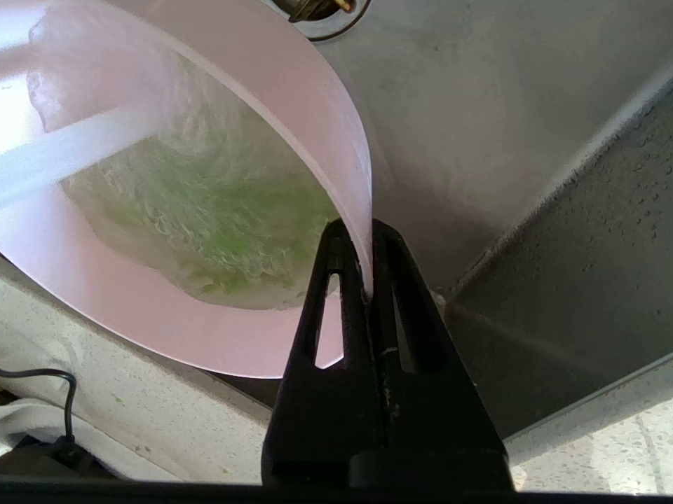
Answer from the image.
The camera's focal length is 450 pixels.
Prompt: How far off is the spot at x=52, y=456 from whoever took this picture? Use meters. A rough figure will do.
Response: 0.50 m.

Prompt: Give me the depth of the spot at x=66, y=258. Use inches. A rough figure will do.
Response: 7 in.

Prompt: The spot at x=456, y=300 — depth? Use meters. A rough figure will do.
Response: 0.47 m.

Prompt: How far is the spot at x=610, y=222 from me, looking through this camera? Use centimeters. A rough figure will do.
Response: 29 cm.

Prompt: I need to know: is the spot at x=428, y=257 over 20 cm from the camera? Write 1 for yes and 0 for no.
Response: 1

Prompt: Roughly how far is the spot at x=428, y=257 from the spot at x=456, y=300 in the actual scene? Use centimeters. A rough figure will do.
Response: 5 cm.

